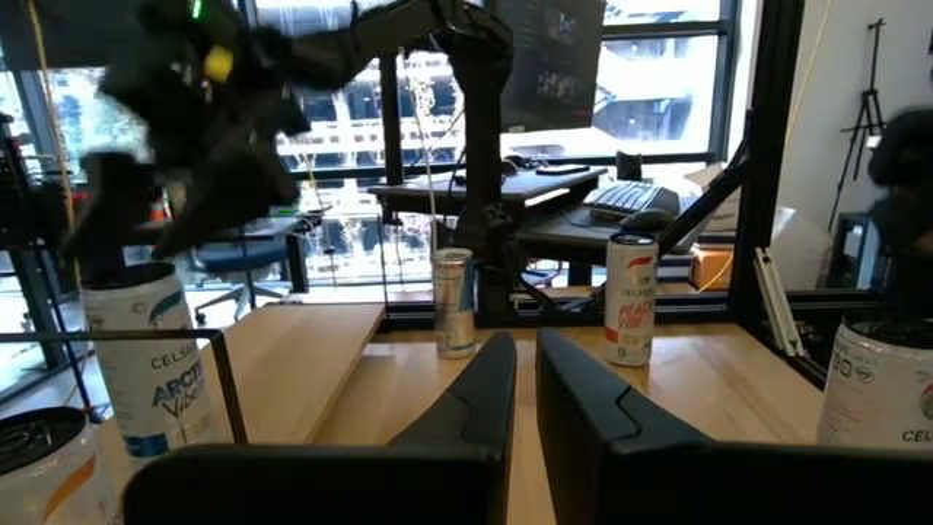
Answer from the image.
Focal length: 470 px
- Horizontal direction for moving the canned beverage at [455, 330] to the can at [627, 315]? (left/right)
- right
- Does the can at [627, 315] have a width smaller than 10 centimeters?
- yes
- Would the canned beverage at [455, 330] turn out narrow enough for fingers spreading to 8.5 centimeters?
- yes
